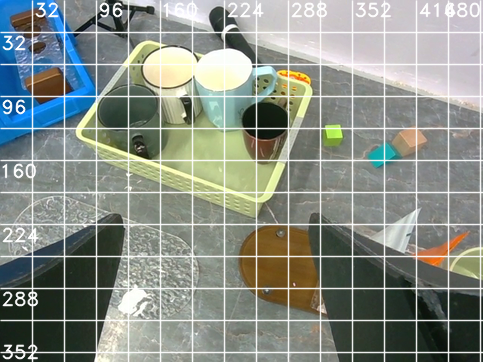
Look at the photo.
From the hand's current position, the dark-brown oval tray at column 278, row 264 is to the right.
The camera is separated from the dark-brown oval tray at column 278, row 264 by 42.1 cm.
